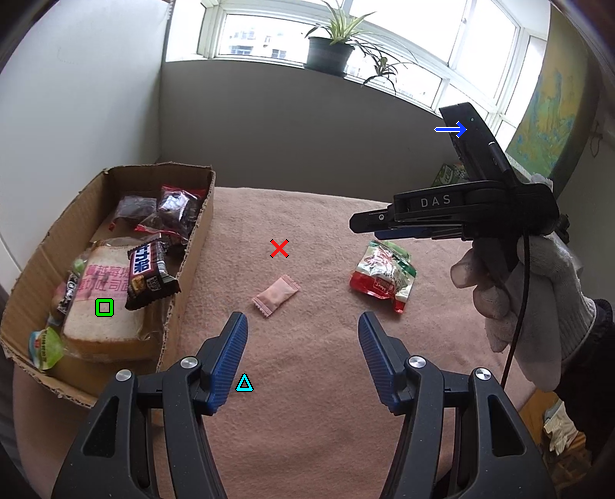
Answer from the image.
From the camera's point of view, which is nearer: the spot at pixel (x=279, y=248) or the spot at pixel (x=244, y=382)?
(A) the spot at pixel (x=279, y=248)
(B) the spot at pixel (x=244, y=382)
B
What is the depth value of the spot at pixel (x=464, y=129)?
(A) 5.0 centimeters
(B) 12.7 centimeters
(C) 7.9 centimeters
B
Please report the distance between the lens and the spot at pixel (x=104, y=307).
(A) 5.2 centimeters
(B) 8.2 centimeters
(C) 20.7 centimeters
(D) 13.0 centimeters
D
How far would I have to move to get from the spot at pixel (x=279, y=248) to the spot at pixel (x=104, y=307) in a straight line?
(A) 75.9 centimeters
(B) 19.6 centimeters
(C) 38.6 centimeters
B
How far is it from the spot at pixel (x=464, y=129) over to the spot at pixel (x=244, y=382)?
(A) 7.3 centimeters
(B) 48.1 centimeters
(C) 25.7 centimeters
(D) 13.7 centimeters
C
